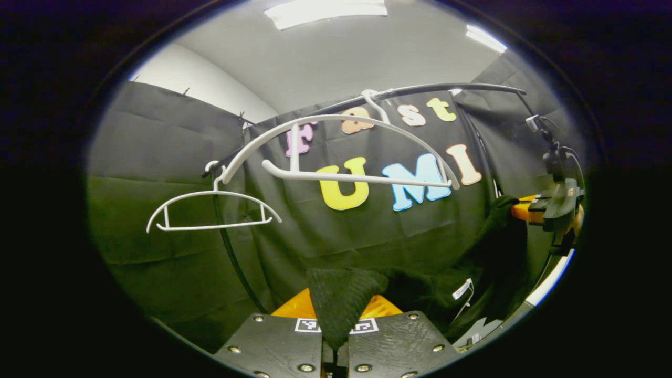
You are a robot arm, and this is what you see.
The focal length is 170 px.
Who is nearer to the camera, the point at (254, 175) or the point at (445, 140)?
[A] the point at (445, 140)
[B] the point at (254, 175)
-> [A]
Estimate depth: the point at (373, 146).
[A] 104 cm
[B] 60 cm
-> [A]
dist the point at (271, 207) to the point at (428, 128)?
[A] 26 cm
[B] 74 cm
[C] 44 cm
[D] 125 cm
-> [D]
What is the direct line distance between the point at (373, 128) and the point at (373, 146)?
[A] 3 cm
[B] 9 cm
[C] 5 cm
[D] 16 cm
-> [D]
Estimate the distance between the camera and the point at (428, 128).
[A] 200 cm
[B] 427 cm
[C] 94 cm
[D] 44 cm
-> [C]
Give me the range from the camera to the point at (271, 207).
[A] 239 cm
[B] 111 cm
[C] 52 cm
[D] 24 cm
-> [B]
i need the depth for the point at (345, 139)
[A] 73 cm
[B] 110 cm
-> [B]
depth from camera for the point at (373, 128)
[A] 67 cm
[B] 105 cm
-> [B]
